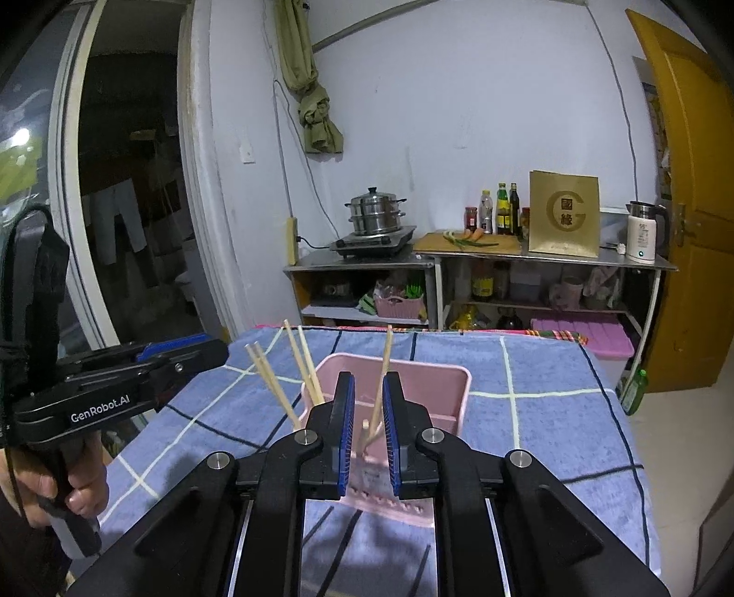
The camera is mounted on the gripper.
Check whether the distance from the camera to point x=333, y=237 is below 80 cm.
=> no
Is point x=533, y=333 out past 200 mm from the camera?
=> yes
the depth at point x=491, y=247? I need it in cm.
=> roughly 104.7 cm
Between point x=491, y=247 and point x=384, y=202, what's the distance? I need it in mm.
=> roughly 530 mm
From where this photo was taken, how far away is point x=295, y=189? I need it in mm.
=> roughly 1407 mm
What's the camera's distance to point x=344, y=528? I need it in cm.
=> roughly 22.3 cm
